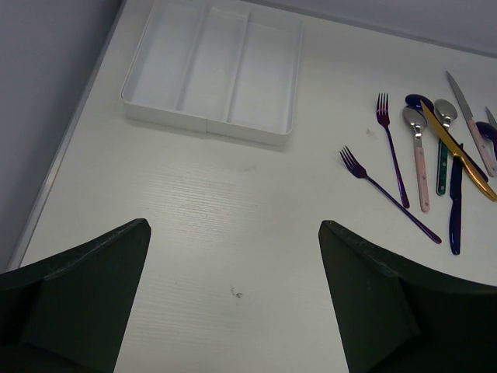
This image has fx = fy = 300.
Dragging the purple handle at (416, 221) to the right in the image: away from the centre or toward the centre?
Away from the centre.
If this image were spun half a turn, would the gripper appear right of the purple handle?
Yes.
